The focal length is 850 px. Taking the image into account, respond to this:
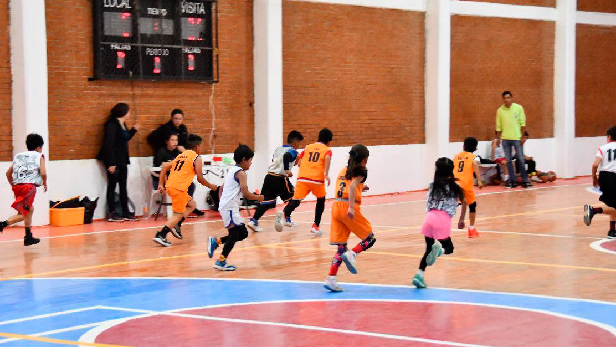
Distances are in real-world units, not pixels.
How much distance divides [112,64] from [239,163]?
6.55 meters

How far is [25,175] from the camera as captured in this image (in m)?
12.6

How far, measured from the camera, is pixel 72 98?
15873mm

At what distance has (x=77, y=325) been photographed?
7777 mm

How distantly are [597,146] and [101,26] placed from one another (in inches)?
650

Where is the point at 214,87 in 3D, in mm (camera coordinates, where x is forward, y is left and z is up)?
(18066, 1989, 1824)

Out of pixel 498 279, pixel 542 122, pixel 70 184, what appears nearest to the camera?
pixel 498 279

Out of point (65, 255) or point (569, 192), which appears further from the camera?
point (569, 192)

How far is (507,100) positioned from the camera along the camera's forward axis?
2257 centimetres

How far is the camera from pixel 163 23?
1702cm

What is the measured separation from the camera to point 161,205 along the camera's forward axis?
658 inches

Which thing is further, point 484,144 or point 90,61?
point 484,144

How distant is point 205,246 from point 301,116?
7.13 metres

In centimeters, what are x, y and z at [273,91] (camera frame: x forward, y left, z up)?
(1854, 75, 179)

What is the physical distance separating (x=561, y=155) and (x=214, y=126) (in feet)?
38.4

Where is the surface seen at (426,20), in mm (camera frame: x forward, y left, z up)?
(21961, -3055, 3924)

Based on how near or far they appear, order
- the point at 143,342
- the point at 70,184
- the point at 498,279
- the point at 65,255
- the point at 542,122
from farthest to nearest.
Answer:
the point at 542,122
the point at 70,184
the point at 65,255
the point at 498,279
the point at 143,342

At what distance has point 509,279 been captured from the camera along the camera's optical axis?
979 centimetres

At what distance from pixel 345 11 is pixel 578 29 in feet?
29.1

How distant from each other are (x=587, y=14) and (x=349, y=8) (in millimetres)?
9100

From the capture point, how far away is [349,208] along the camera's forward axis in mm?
9147

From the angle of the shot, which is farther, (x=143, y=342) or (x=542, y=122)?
(x=542, y=122)

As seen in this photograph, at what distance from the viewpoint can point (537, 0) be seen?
80.4 feet
